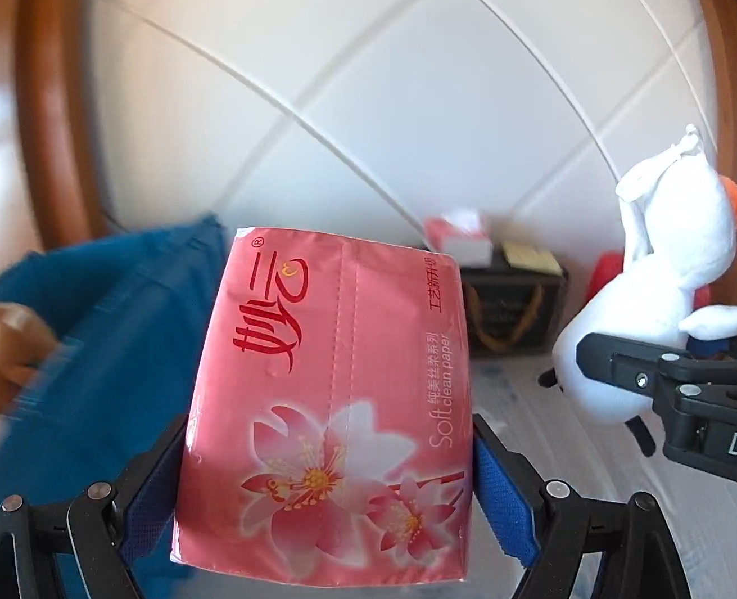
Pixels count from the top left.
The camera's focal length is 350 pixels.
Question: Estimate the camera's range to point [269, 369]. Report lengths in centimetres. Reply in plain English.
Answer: From where the picture was taken, point [269, 369] is about 9.7 cm away.

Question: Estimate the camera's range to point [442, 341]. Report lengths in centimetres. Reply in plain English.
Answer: From where the picture was taken, point [442, 341] is about 11.1 cm away.

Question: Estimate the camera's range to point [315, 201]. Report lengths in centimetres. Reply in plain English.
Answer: From where the picture was taken, point [315, 201] is about 62.9 cm away.

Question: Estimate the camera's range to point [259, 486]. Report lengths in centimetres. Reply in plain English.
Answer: From where the picture was taken, point [259, 486] is about 8.0 cm away.

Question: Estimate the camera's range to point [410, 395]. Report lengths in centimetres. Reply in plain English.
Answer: From where the picture was taken, point [410, 395] is about 10.0 cm away.

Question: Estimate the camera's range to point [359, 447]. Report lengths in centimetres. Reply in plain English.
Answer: From where the picture was taken, point [359, 447] is about 9.0 cm away.

